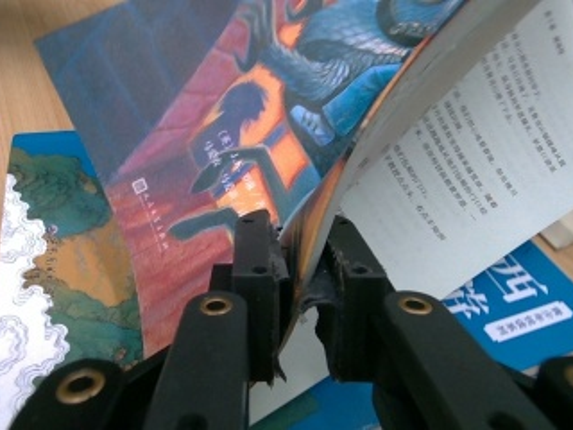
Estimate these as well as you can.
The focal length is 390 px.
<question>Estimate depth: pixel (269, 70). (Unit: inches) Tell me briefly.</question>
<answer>Somewhere near 6.4 inches.</answer>
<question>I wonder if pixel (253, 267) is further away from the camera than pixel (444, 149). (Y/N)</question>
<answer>N</answer>
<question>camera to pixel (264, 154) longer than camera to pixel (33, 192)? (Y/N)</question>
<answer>N</answer>
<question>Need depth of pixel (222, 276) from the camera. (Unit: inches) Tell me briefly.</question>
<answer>Depth: 3.3 inches.</answer>
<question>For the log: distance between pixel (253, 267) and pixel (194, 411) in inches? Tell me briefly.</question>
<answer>roughly 1.3 inches</answer>
